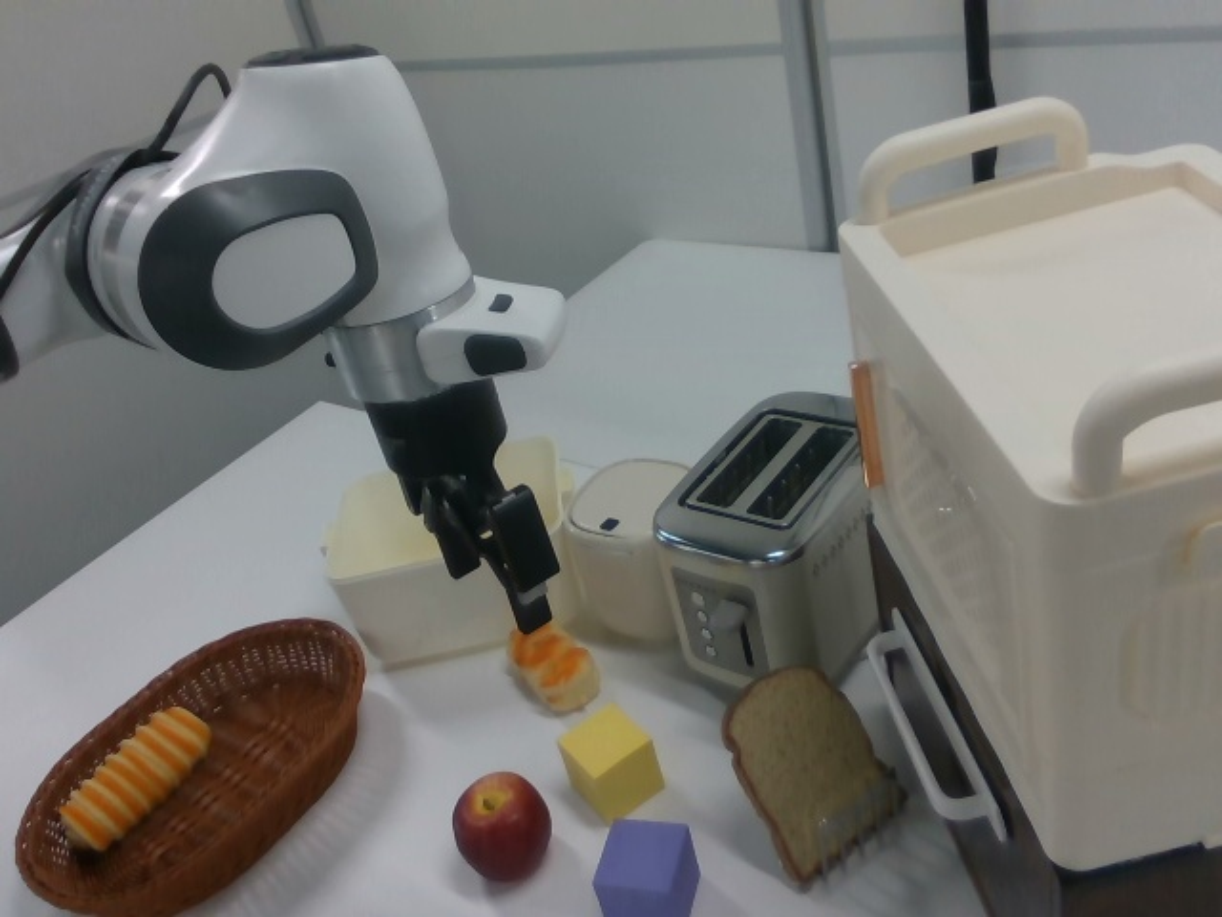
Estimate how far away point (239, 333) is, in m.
0.54
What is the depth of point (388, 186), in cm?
57.4
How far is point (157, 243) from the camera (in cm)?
51.5
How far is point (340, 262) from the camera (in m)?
0.56
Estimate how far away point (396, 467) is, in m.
0.67
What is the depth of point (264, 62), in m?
0.56
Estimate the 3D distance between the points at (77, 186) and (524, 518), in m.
0.29
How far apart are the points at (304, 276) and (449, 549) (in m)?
0.27
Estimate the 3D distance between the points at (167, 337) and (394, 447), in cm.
15.5
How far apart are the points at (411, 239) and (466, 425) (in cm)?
11.1
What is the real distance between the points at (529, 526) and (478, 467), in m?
0.04
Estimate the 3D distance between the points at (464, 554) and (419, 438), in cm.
14.8
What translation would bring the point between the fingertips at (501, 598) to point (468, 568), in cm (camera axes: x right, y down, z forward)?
-2.5, -1.7, 3.2
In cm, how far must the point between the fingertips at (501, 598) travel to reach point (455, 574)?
4.5
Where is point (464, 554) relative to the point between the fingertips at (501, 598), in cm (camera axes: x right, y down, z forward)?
-2.7, -2.6, 2.7
